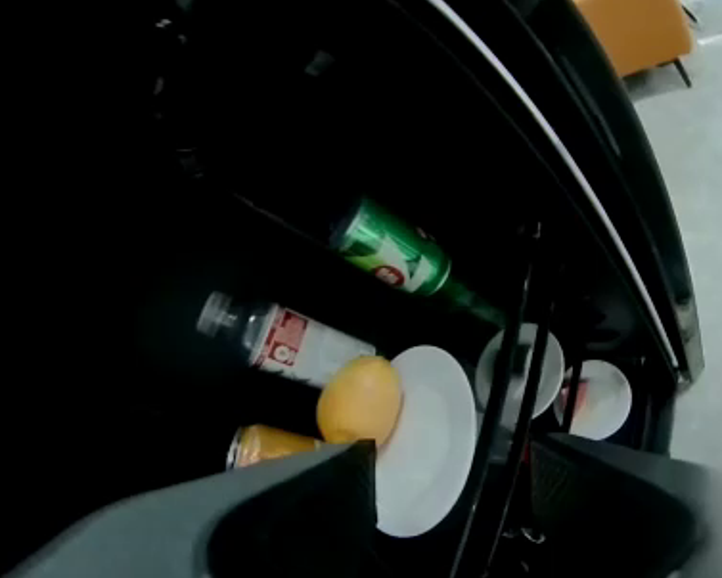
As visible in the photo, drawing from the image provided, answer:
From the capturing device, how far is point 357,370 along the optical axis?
0.757 ft

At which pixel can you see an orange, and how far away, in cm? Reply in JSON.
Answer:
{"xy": [359, 400], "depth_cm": 21.5}

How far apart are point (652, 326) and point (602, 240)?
0.719 feet

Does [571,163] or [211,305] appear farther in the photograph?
[211,305]

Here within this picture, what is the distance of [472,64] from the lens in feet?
0.41

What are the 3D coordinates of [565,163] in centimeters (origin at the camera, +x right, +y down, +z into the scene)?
(13.0, -8.7, 15.1)

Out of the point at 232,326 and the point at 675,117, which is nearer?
the point at 232,326

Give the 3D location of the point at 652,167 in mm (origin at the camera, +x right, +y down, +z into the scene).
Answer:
(193, -91, 127)

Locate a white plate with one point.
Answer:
(431,446)

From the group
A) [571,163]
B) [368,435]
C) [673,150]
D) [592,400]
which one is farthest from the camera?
[673,150]

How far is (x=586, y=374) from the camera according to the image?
413 millimetres

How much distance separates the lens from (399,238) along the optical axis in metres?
0.26

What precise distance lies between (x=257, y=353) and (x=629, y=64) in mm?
1537

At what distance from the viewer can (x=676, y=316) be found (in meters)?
0.22

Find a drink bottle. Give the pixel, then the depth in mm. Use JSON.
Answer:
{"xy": [284, 339], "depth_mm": 263}

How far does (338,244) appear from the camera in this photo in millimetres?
252

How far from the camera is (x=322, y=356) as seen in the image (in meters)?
0.27

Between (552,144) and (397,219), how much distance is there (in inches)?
5.63

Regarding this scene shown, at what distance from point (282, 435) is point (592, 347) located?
0.49m

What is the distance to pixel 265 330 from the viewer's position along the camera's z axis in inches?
10.26
